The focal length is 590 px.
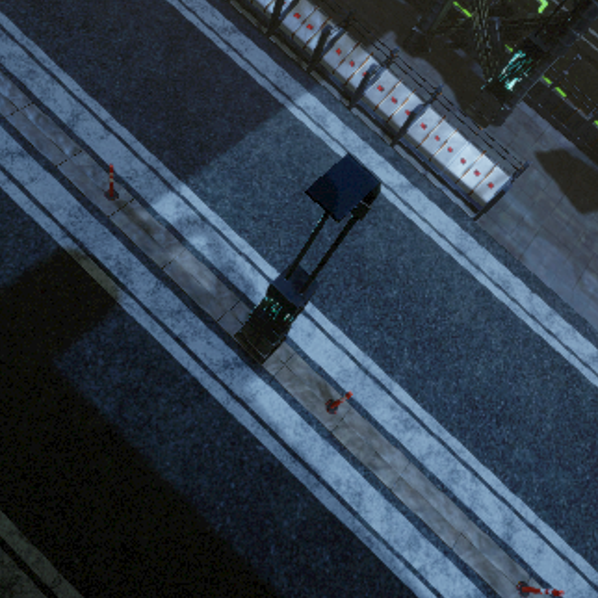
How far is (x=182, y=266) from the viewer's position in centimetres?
998

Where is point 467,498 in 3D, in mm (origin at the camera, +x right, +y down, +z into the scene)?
(2725, 3112, 9899)

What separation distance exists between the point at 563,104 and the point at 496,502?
8886mm

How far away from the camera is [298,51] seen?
1211cm

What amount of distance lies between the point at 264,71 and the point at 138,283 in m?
5.27

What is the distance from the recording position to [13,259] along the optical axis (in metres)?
9.37

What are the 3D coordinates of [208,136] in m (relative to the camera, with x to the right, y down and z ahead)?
(-1.68, -3.10, 10.99)

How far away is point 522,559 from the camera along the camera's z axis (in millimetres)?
9796

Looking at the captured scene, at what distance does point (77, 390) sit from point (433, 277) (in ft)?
20.7

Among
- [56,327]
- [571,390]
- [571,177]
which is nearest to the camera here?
[56,327]

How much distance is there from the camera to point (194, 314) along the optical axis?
981 centimetres

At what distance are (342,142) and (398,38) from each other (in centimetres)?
368

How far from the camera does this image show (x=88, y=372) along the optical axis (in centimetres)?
910

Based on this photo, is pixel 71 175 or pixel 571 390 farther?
pixel 571 390

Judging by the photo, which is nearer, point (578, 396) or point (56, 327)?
point (56, 327)

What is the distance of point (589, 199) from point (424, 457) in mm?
7337

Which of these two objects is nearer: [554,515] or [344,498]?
[344,498]

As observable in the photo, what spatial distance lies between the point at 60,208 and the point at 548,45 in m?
9.46

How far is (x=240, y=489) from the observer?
9079 mm

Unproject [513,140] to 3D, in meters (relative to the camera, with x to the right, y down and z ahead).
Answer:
(4.99, -3.71, 13.06)

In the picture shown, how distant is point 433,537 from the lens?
956 centimetres

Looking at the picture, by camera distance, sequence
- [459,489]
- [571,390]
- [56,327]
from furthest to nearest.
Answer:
[571,390], [459,489], [56,327]

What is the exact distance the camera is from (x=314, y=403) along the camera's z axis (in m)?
9.75
